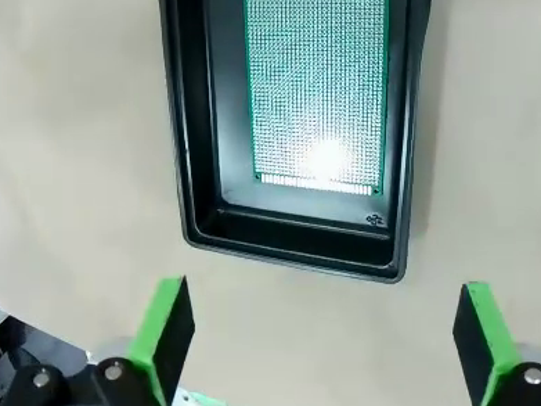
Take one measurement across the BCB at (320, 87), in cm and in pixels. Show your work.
Actual size ≈ 7.8 cm
Opposite edges: (249, 87), (385, 87)
Apparent size = 385 - 249 = 136 px
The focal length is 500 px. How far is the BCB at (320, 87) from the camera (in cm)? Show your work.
Depth = focal length · actual size / apparent size = 500 · 7.8 / 136 = 28.7 cm
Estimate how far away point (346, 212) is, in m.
0.30
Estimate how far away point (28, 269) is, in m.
0.42
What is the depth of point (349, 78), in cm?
26.4
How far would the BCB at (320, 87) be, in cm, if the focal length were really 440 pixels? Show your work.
Depth = focal length · actual size / apparent size = 440 · 7.8 / 136 = 25.2 cm
